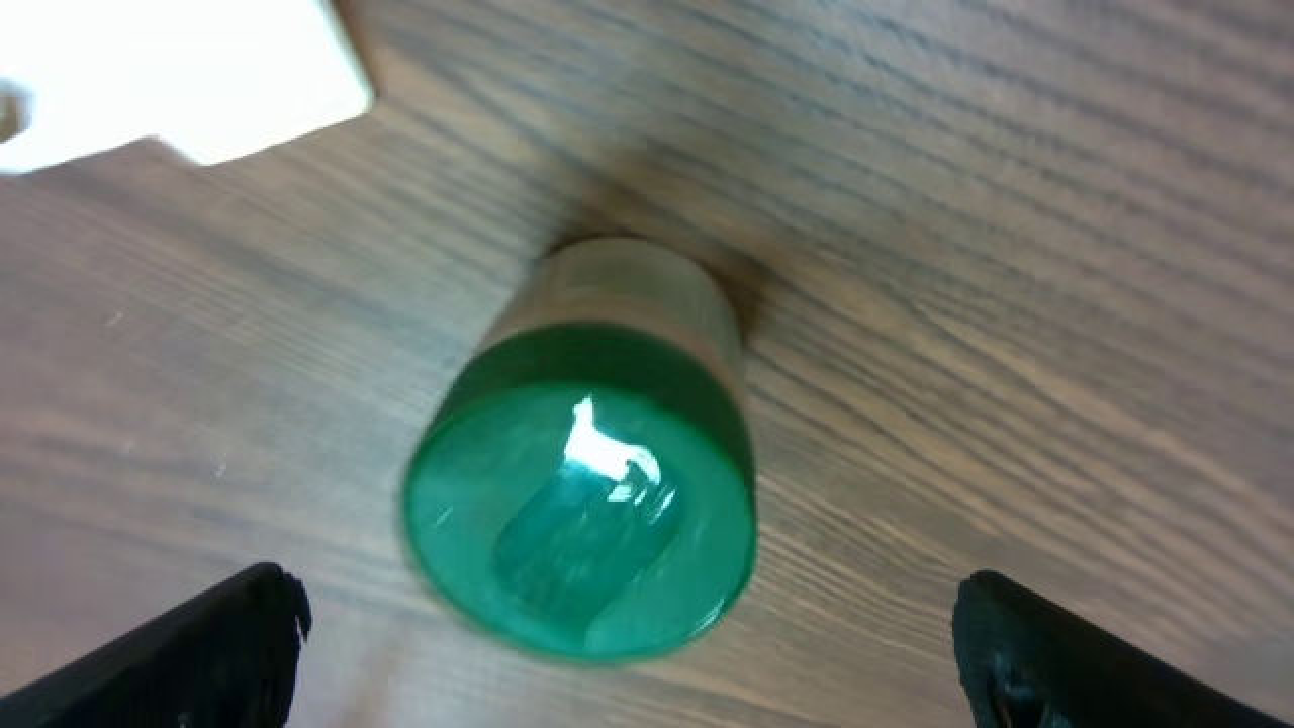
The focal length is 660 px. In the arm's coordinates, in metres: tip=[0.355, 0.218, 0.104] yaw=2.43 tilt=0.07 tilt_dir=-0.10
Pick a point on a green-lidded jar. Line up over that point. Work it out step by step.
Green-lidded jar: pixel (581, 484)
Where the gripper would land: (647, 511)
Offset right in the image ≈ -0.011 m
Offset up in the image ≈ 0.004 m
Image right, in the arm's axes = (cos(yaw), sin(yaw)) = (cos(2.43), sin(2.43)) = (-0.757, 0.653)
Image up, in the arm's axes = (-sin(yaw), cos(yaw)) = (-0.653, -0.757)
Move = offset right · image right + offset up · image up = -0.011 · (-0.757, 0.653) + 0.004 · (-0.653, -0.757) = (0.006, -0.010) m
Goal = tip + move = (0.355, 0.218) + (0.006, -0.010) = (0.361, 0.208) m
Distance to move = √(0.006² + (-0.010)²) = 0.012 m
Lined up to begin with (within 0.02 m)? 0.012 < 0.02, so yes
